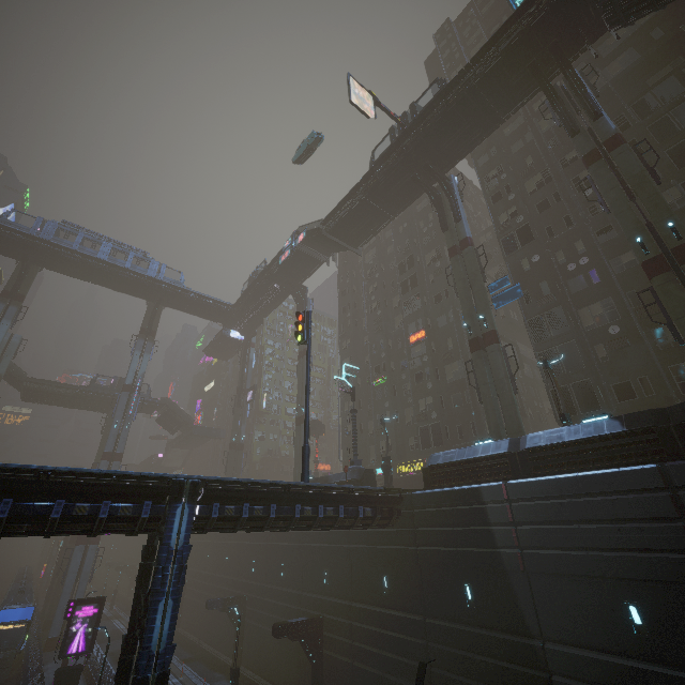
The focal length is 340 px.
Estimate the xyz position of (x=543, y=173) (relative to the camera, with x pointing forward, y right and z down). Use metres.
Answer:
(32.50, 19.04, -16.00)

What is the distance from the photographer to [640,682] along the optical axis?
11281 millimetres

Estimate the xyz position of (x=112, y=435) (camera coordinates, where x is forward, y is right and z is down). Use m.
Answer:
(43.84, -29.39, 11.85)

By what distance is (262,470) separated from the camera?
216ft

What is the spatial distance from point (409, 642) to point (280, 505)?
10189mm

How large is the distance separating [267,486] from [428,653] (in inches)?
457

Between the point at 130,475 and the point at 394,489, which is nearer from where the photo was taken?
the point at 130,475

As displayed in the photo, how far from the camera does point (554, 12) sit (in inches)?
843

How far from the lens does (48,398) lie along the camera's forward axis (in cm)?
5181

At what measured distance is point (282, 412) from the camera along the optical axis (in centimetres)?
7338

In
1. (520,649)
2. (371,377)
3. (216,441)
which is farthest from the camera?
(216,441)

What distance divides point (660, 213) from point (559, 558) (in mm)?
18100

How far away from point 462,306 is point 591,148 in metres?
12.7

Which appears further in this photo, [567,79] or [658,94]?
[658,94]

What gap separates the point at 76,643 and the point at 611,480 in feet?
113

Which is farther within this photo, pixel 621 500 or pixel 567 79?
pixel 567 79

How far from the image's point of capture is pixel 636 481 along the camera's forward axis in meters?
12.7

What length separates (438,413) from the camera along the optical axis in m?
32.4

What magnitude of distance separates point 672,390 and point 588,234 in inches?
528

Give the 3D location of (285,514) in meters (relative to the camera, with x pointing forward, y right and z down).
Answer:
(16.17, -2.70, 8.11)

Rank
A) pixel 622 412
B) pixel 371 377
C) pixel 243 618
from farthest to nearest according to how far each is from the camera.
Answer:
pixel 371 377 → pixel 243 618 → pixel 622 412

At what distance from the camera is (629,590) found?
12227 millimetres

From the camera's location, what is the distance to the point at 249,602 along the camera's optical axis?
102 ft
